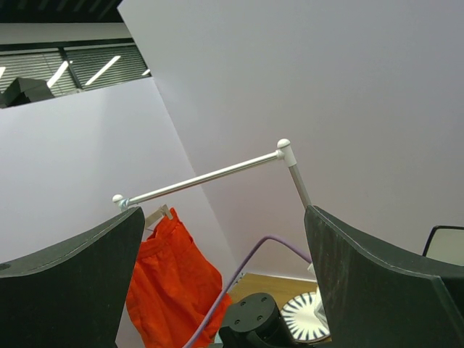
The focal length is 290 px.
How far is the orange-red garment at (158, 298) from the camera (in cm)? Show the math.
Physical size ≈ 31.2 cm
Edge pixels: (135, 326), (199, 252)
Apparent size = √((199 − 135)² + (326 − 252)²) = 98 px
Depth = focal length × physical size / apparent size = 290 × 31.2 / 98 = 92.3 cm
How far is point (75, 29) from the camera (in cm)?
300.0
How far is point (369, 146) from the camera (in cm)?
74.9
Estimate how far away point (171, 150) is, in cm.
116.7
